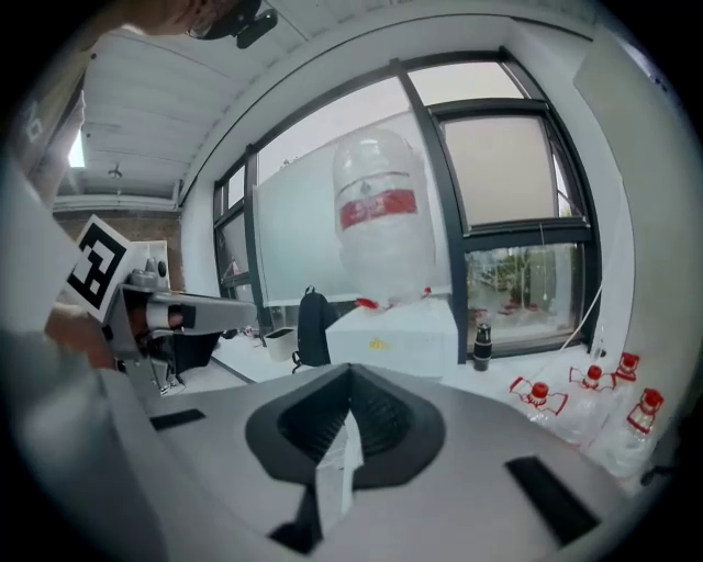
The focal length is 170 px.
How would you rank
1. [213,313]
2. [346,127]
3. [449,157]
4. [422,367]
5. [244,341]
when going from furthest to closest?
[244,341] > [346,127] > [449,157] > [422,367] > [213,313]

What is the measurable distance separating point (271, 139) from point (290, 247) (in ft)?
4.156

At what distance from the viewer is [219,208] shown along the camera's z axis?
1.860 metres

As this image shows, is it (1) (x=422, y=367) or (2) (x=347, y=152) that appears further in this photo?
(2) (x=347, y=152)

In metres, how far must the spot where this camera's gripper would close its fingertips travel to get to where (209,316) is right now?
0.125

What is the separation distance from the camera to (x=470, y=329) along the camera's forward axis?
86.1 centimetres

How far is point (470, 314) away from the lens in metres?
0.855

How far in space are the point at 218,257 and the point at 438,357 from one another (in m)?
2.584

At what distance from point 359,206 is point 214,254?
7.982 ft

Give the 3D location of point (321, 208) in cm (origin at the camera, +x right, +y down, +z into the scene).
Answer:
(-23.5, -54.4, 115.8)

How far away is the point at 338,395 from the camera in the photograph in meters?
0.087

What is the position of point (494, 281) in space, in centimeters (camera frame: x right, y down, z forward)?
(81.3, 0.1, 78.3)

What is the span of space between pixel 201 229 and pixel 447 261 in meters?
2.726

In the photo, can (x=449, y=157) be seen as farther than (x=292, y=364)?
No

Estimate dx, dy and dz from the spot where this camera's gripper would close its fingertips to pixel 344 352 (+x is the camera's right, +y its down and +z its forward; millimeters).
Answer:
(-14, 118, 271)

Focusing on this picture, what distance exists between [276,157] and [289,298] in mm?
1403

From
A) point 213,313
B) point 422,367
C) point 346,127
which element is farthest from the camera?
point 346,127

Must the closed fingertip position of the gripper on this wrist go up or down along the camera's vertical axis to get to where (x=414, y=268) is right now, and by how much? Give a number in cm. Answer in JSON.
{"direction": "up", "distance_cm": 8.1}

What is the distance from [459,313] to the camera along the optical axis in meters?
0.797

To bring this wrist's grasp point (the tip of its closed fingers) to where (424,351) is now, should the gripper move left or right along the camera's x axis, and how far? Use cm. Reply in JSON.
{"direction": "right", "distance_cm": 14.7}

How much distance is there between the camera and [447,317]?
339 mm

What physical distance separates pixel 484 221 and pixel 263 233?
1761mm

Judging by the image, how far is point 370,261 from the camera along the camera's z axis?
357 mm

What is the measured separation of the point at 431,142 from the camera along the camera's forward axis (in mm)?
728

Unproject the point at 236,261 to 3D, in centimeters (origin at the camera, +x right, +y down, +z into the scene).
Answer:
(-141.9, -23.9, 177.8)

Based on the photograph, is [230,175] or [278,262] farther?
[230,175]

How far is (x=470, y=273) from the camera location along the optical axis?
0.831m
